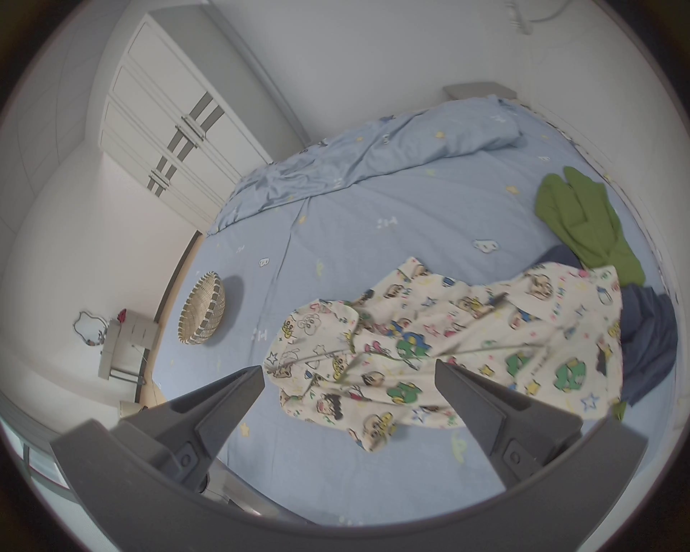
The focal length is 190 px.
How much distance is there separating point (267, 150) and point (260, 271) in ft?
3.221

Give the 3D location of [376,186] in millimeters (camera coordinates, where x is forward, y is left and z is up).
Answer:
(528, -98, 274)

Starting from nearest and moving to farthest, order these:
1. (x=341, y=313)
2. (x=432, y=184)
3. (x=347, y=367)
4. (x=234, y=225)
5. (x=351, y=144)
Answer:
(x=347, y=367) → (x=341, y=313) → (x=432, y=184) → (x=351, y=144) → (x=234, y=225)

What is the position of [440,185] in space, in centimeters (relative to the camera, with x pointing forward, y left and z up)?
(42.5, -25.0, 23.8)

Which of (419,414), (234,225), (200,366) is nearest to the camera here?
(419,414)

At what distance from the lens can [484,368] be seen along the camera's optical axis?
0.212m

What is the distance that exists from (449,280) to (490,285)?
0.075 m

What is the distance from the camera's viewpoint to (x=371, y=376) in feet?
0.914

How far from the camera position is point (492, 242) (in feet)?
0.992

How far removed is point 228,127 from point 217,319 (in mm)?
1193

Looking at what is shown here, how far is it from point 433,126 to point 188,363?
1.203 meters

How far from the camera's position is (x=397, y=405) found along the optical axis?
0.230 meters

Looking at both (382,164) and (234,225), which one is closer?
(382,164)

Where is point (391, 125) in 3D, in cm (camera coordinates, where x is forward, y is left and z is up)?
(55.7, -17.4, 55.3)

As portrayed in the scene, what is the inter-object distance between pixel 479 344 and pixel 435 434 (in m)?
0.150

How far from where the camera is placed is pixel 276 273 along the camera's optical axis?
0.530m

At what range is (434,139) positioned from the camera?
45.3 cm

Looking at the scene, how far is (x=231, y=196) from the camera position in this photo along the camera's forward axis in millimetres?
1041

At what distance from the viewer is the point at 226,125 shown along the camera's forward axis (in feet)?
2.784

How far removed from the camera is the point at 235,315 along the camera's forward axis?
526 mm

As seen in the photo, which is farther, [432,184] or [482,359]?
[432,184]

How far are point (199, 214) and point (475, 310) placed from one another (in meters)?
2.361

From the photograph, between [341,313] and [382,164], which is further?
[382,164]
